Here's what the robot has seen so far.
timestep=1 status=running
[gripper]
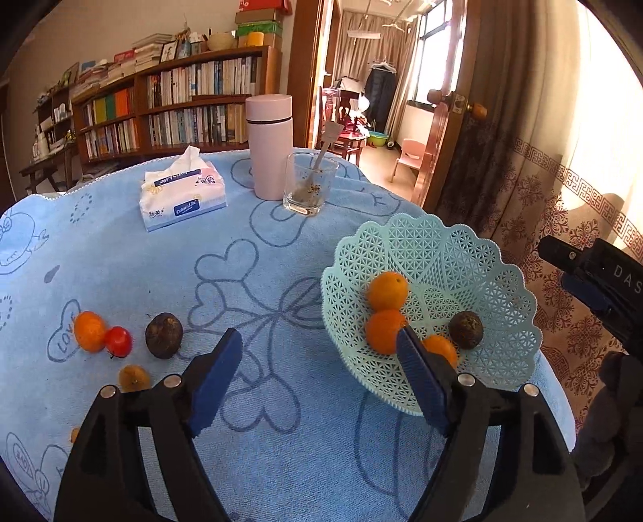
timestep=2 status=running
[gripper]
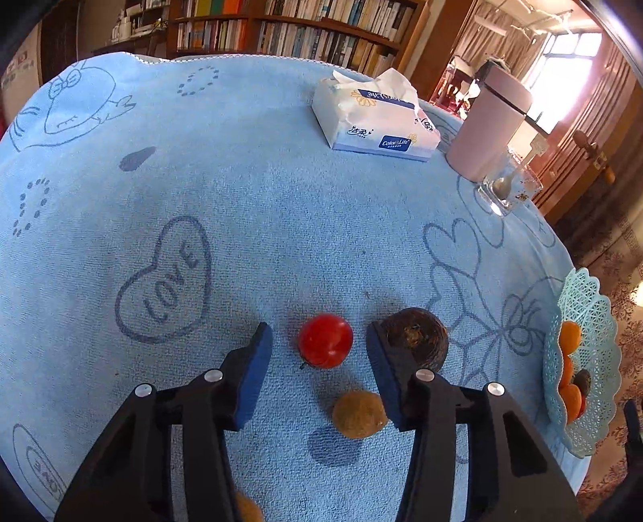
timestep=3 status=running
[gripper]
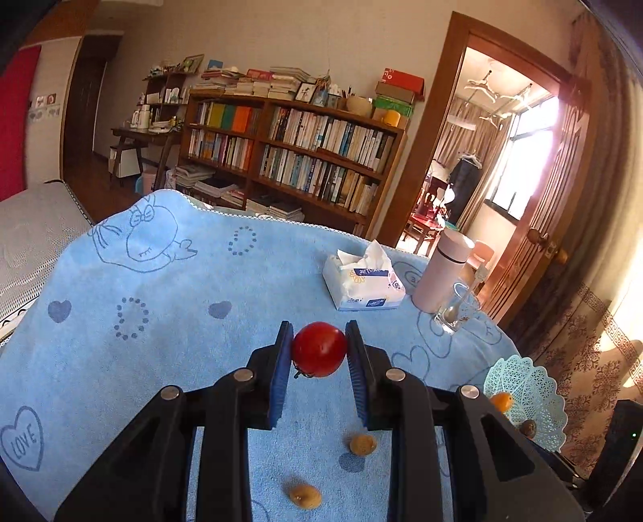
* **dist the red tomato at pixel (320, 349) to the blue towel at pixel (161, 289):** 29.0 cm.
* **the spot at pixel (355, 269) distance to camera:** 39.6 cm.
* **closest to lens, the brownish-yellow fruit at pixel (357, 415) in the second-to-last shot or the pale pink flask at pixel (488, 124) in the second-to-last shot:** The brownish-yellow fruit.
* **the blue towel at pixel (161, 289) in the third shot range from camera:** 29.6 cm.
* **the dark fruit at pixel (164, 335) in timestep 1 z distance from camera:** 16.4 cm.
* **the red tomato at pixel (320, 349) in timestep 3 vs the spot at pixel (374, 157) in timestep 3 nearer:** The red tomato at pixel (320, 349) in timestep 3.
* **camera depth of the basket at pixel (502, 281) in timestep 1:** 21.4 cm.
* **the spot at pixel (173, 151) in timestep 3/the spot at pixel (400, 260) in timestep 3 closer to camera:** The spot at pixel (400, 260) in timestep 3.
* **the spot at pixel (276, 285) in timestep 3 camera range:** 38.5 cm.
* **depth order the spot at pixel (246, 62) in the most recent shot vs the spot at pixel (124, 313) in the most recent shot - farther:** The spot at pixel (246, 62) in the most recent shot.
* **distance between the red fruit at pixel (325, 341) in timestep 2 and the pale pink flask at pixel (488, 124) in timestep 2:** 29.2 cm.
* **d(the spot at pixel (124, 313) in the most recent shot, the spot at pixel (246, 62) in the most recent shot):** 186.2 cm.
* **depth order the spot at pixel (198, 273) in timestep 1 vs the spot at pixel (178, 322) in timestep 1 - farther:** The spot at pixel (198, 273) in timestep 1.
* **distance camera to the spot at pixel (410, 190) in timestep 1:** 244.7 cm.
